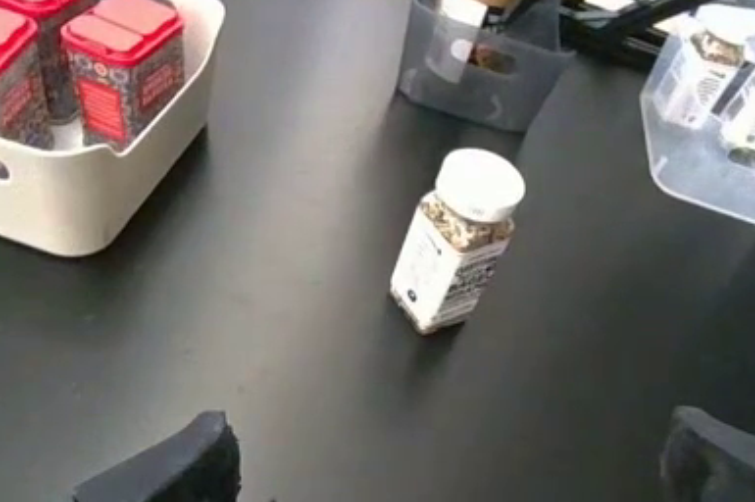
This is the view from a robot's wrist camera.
Estimate how much forward motion is left before the fingertips come level with the white lid at (479, 187). [mm] Roughly is fine. Say it as you would aloud. two hundred thirty-four millimetres
how far do the fingers have to go forward to get to the white bin at (75, 189)
[mm] Roughly is fine. Say it as you would aloud. two hundred thirty-three millimetres
I need to point straight at the white bin at (75, 189). How much left/right, how much up/down? [mm] Roughly is fine. Say it as you would aloud. one hundred seventy-three millimetres left, fifteen millimetres up
Please state the horizontal and vertical adjustment that aligns the gripper's axis with the white lid at (479, 187). [mm] Roughly is fine. Say it as you would aloud. thirty-three millimetres right, fifteen millimetres up
What direction, left or right, puts the gripper in line with the white-lidded jar at (461, 228)? right
Find the depth of the white-lidded jar at (461, 228). [mm] Roughly is fine. Say it as you would aloud. three hundred thirty-two millimetres
